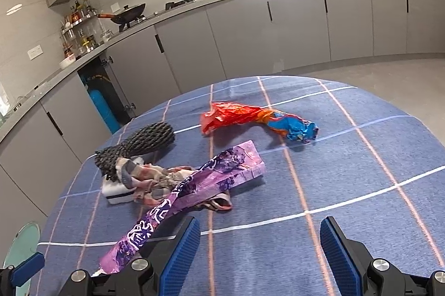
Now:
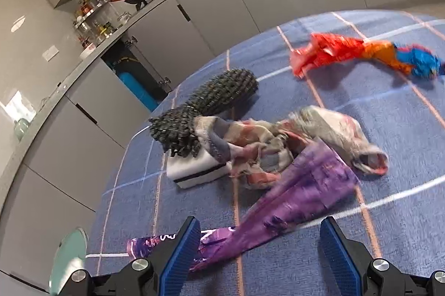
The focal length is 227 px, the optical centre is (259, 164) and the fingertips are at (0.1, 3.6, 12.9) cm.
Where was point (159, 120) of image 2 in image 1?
[101, 153]
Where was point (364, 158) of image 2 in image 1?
[216, 198]
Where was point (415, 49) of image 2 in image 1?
[288, 118]
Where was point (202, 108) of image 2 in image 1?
[130, 150]
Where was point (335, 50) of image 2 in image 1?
[224, 118]
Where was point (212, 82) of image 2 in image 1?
[141, 131]
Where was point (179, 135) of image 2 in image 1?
[110, 166]
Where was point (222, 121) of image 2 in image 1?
[131, 163]
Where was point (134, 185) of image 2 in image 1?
[81, 196]
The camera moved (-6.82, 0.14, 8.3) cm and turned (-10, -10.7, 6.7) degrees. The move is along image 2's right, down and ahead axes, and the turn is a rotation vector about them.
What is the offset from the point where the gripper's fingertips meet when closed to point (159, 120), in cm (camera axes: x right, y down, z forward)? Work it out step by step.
In image 1: (101, 153)
Lens distortion: too large to triangulate
Depth by eye ≈ 18.4 cm
Right of the camera ≈ -8.8 cm
Down from the camera ≈ -3.9 cm
From the fingertips = (right, down, depth) - fingertips = (-8.8, -3.9, 18.4) - (0.1, 3.6, 12.9) = (-8.9, -7.5, 5.5) cm
Between the fingers? no
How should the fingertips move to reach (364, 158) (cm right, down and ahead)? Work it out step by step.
In image 1: (216, 198)
Lens distortion: too large to triangulate
Depth by eye ≈ 14.2 cm
Right of the camera ≈ 7.1 cm
Down from the camera ≈ -0.4 cm
From the fingertips = (right, down, depth) - fingertips = (7.1, -0.4, 14.2) - (0.1, 3.6, 12.9) = (7.0, -4.0, 1.3) cm
Between the fingers? no
